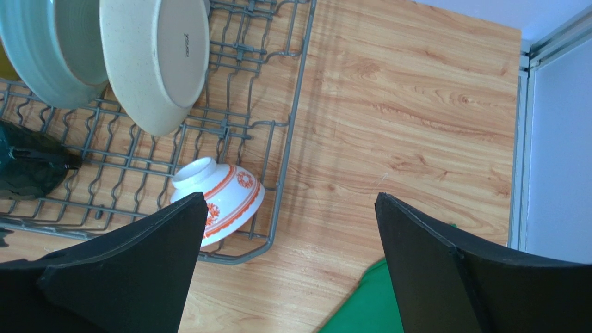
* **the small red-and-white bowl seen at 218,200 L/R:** Left
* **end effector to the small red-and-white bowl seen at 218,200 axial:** 75 mm
